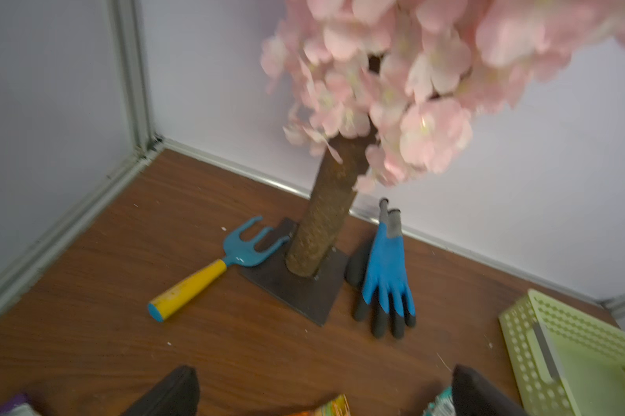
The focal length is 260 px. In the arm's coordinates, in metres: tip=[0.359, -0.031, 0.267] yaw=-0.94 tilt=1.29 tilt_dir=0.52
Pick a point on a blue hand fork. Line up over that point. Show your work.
Blue hand fork: pixel (225, 263)
Spot straight below the gripper: below the picture
Offset right in the picture ~ -0.056 m
Offset up in the picture ~ 0.202 m
Picture right, in the arm's axes = (cos(yaw), sin(yaw)) = (cos(-0.94), sin(-0.94)) = (0.590, -0.808)
Picture up, in the arm's axes = (-sin(yaw), cos(yaw)) = (0.808, 0.590)
Move = offset right * picture right + offset up * picture up = -0.056 * (0.590, -0.808) + 0.202 * (0.808, 0.590) = (0.130, 0.164) m
Target = tip + move = (0.359, -0.031) + (0.130, 0.164) = (0.489, 0.133) m
Distance to move = sqrt(0.130**2 + 0.164**2) = 0.209 m
Already lined up (within 0.02 m)? 0.209 >= 0.02, so no
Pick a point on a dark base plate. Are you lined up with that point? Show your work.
Dark base plate: pixel (302, 288)
Spot straight below the gripper: below the picture
Offset right in the picture ~ 0.064 m
Offset up in the picture ~ 0.194 m
Picture right, in the arm's axes = (cos(yaw), sin(yaw)) = (cos(-0.94), sin(-0.94)) = (0.590, -0.808)
Picture up, in the arm's axes = (-sin(yaw), cos(yaw)) = (0.808, 0.590)
Move = offset right * picture right + offset up * picture up = 0.064 * (0.590, -0.808) + 0.194 * (0.808, 0.590) = (0.195, 0.063) m
Target = tip + move = (0.359, -0.031) + (0.195, 0.063) = (0.554, 0.032) m
Distance to move = sqrt(0.195**2 + 0.063**2) = 0.205 m
Lined up (within 0.02 m)? 0.205 >= 0.02, so no
